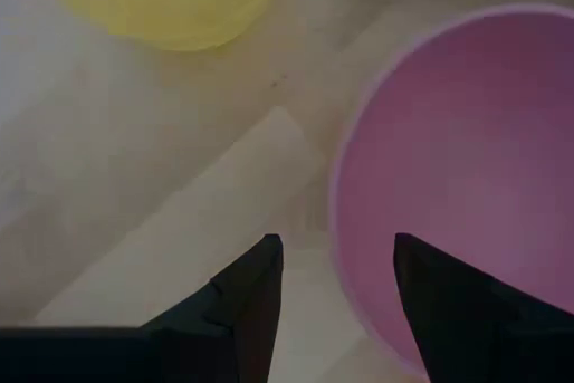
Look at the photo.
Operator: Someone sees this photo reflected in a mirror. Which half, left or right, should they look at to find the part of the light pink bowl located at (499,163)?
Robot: left
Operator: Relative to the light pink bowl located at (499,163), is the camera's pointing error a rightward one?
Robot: no
